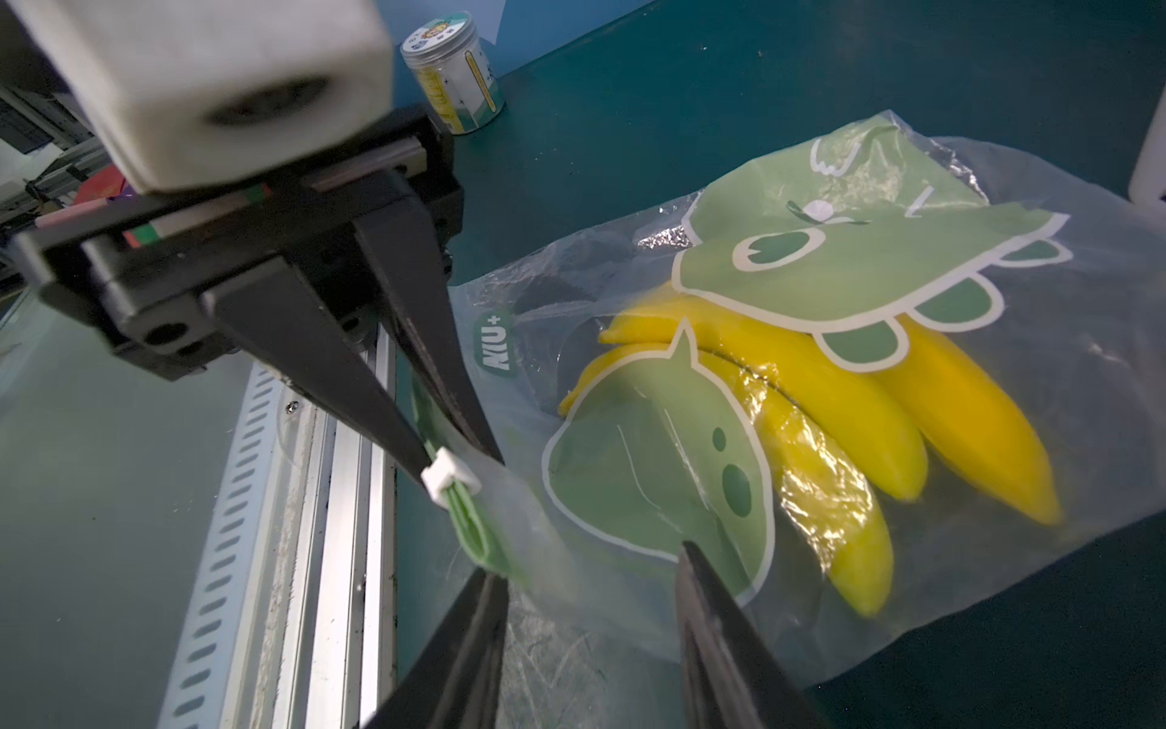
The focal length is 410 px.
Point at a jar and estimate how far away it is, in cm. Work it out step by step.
Pixel: (455, 69)
Endpoints: (421, 88), (488, 62)
Apparent size = √((488 - 421)² + (88 - 62)²) = 72 px
Physical size ≈ 8.6 cm
Depth = focal length · physical size / apparent size = 410 · 8.6 / 72 = 49.0 cm
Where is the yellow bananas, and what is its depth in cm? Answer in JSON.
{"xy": [838, 403], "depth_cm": 13.5}
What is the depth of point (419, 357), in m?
0.124
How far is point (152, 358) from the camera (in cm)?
10.6
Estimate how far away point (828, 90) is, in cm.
35.7
